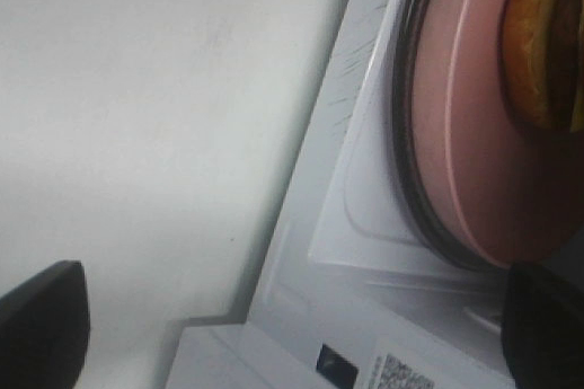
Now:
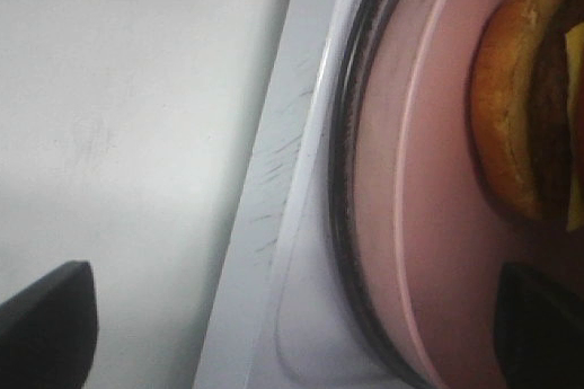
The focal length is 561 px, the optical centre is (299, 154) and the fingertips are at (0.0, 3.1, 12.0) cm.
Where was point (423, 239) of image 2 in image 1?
[464, 147]
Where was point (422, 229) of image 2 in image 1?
[463, 138]
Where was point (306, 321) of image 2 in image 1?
[366, 188]
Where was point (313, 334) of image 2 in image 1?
[371, 200]
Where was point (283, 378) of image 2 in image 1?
[347, 221]
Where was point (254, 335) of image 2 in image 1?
[330, 181]
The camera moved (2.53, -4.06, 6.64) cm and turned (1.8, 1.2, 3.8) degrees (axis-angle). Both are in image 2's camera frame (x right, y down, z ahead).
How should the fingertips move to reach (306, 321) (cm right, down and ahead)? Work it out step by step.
Same point in image 1: (366, 188)
Lens distortion: small
Corrected for the turn = (366, 188) rotated by (-1.8, -1.2, -3.8) degrees = (357, 201)
Shift in y = 201 - 321 = -120 px
Pixels from centre = 201 - 154 = 47 px
Depth = (focal length * move down - pixels from centre * move ahead) / shift = (561 * (-4.06) - 47 * 6.64) / (-120) = (-2277.66 - 312.08) / (-120) = -2589.74 / (-120) = 21.6 cm
Right of the camera = (x - centre x) * depth / focal length = (306 - 299) * 21.6 / 561 = 0.3 cm
Down from the camera = (y - centre y) * depth / focal length = (321 - 154) * 21.6 / 561 = 6.4 cm
From the fingertips = (right, down, depth) - fingertips = (0.3, 6.4, 21.6) - (0.0, 3.1, 12.0) = (0.3, 3.3, 9.6) cm
Is that point where the fingertips would close? no
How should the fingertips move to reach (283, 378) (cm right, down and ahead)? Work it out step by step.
Same point in image 1: (347, 221)
Lens distortion: small
Corrected for the turn = (347, 221) rotated by (-1.8, -1.2, -3.8) degrees = (340, 236)
Shift in y = 236 - 378 = -142 px
Pixels from centre = 236 - 154 = 82 px
Depth = (focal length * move down - pixels from centre * move ahead) / shift = (561 * (-4.06) - 82 * 6.64) / (-142) = (-2277.66 - 544.48) / (-142) = -2822.14 / (-142) = 19.9 cm
Right of the camera = (x - centre x) * depth / focal length = (283 - 299) * 19.9 / 561 = -0.6 cm
Down from the camera = (y - centre y) * depth / focal length = (378 - 154) * 19.9 / 561 = 7.9 cm
From the fingertips = (right, down, depth) - fingertips = (-0.6, 7.9, 19.9) - (0.0, 3.1, 12.0) = (-0.6, 4.8, 7.9) cm
Is that point where the fingertips would close? no
